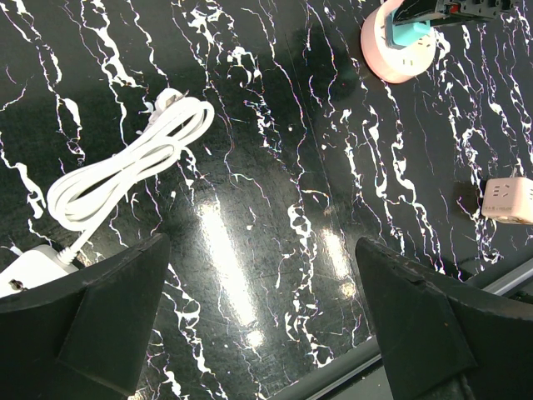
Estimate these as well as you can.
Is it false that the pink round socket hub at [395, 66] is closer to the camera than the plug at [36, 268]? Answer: yes
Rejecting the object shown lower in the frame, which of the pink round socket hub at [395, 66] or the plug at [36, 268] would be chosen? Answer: the pink round socket hub
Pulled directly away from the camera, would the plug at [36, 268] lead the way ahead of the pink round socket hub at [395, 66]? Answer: no
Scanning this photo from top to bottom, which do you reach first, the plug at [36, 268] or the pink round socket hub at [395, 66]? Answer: the pink round socket hub
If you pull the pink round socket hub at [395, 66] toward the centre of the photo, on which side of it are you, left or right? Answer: left
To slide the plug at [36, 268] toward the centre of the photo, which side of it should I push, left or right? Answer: left
